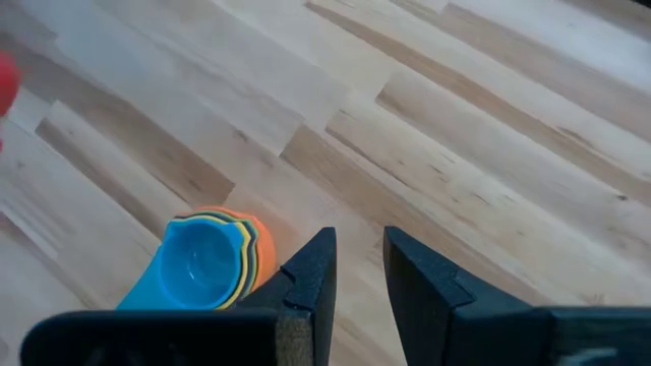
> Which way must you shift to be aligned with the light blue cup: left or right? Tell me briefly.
Left!
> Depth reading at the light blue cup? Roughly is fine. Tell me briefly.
Roughly 26 centimetres from the viewpoint.
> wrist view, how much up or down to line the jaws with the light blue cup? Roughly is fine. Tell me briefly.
Looks like 10 centimetres down.
